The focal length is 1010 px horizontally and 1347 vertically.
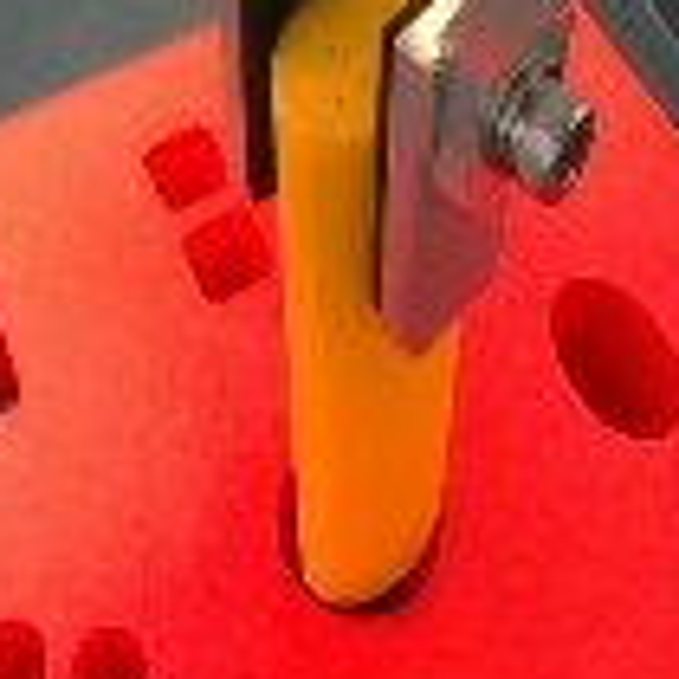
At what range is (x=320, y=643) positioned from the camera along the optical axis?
202 mm

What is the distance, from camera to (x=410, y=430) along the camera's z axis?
0.182 meters

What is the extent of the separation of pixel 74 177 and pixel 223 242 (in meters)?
0.040

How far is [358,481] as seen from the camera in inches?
7.35

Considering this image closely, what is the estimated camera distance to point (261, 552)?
211mm

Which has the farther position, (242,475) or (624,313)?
(624,313)

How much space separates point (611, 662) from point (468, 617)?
29 millimetres

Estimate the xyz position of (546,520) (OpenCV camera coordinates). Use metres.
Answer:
(0.044, 0.029, 0.217)

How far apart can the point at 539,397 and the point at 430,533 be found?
41 mm

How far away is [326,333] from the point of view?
16.2 centimetres

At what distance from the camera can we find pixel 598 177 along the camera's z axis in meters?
0.262

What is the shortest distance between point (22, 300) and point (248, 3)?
0.403 feet

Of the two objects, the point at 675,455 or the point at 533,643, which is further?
the point at 675,455

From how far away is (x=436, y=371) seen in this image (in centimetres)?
17.8

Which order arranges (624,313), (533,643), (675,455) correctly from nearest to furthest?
1. (533,643)
2. (675,455)
3. (624,313)

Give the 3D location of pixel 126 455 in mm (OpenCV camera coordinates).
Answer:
(-47, 19, 220)

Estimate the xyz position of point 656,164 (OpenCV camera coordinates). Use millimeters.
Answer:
(82, -34, 265)

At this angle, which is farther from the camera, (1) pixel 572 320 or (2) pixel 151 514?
(1) pixel 572 320

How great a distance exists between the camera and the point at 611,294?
0.817 feet

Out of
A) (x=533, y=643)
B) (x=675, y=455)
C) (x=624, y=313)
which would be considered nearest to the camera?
(x=533, y=643)

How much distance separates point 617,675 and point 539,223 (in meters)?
0.090

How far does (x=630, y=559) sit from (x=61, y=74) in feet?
0.751

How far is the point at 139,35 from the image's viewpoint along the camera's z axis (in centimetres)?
35.4
